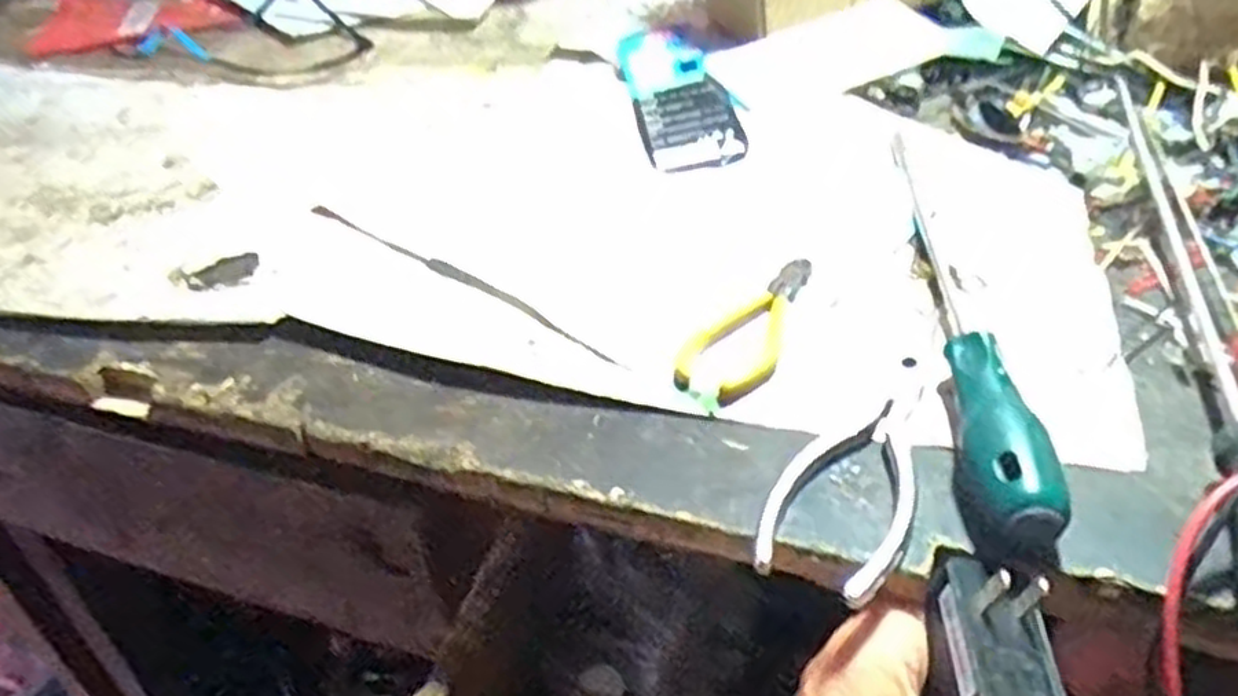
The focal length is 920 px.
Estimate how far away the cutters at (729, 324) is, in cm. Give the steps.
Edge pixels: (673, 377), (811, 273)
Real span across the line of sight ≈ 7.6 cm
Span in pixels = sqrt((811 - 673)^2 + (377 - 273)^2) = 173 px
Distance = focal length * real span / span in pixels = 920 * 7.6 / 173 = 40.4 cm
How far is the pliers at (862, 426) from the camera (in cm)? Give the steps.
Edge pixels: (922, 376), (841, 597)
Real span across the line of sight ≈ 8.5 cm
Span in pixels = sqrt((922 - 841)^2 + (597 - 376)^2) = 235 px
Distance = focal length * real span / span in pixels = 920 * 8.5 / 235 = 33.3 cm
